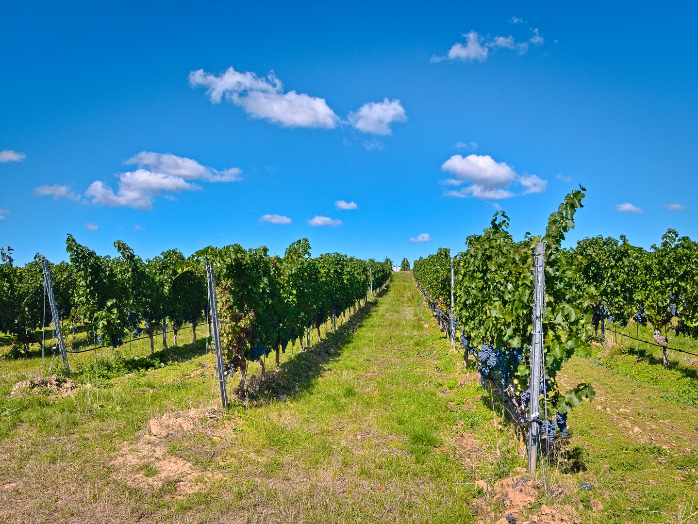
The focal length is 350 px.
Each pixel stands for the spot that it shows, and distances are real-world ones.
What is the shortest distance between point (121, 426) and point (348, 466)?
4.42 meters

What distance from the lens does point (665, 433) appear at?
237 inches

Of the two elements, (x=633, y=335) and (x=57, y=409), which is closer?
(x=57, y=409)

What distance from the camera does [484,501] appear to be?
4461 millimetres

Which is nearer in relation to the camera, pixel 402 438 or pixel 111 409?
pixel 402 438

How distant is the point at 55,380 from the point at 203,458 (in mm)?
5844

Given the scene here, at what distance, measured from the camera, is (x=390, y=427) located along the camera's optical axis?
6.67 m

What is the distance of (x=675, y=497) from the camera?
4.34 m

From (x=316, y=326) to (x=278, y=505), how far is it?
35.1ft

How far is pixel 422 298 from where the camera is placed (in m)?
31.4

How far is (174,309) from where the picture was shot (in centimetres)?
1473

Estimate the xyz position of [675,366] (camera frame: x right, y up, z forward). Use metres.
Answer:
(8.55, -2.74, 9.28)

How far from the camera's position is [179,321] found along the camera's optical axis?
1564cm

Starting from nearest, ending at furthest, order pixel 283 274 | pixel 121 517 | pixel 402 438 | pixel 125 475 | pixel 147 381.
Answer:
pixel 121 517, pixel 125 475, pixel 402 438, pixel 147 381, pixel 283 274

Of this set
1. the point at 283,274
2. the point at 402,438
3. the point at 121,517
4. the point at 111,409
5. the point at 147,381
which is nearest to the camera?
the point at 121,517

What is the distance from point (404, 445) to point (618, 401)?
5026mm

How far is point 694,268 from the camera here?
900 cm

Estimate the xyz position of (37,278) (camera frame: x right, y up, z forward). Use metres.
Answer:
(-12.29, -0.64, 13.98)

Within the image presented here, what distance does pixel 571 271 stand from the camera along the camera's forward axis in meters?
4.74

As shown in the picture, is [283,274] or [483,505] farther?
[283,274]

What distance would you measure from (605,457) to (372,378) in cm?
547

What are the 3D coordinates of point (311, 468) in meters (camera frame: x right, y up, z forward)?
(-0.55, -3.08, 5.29)

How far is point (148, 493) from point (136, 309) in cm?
871
